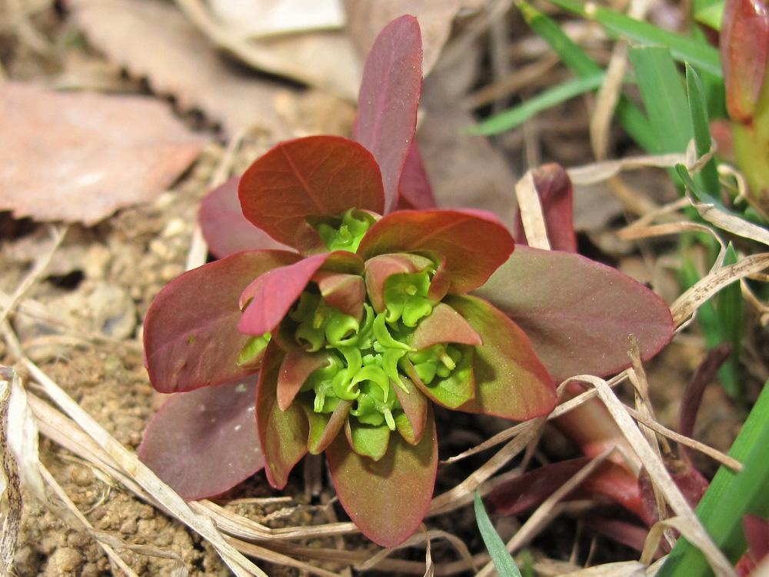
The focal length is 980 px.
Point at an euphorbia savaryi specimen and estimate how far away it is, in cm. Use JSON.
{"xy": [371, 321], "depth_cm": 9.4}
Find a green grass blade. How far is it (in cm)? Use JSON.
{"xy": [731, 328], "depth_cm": 11.3}
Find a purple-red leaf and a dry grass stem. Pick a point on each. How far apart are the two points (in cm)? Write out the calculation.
Purple-red leaf: at (578, 311), depth ~ 9.7 cm
Dry grass stem: at (531, 212), depth ~ 10.9 cm
Difference across the image ~ 1.1 cm
Depth difference = 10.9 - 9.7 = 1.2 cm
Distance = sqrt(difference across the image**2 + depth difference**2) = sqrt(1.1**2 + 1.2**2) = 1.6 cm
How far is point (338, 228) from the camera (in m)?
0.100
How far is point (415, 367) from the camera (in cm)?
9.4
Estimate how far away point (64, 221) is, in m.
0.125
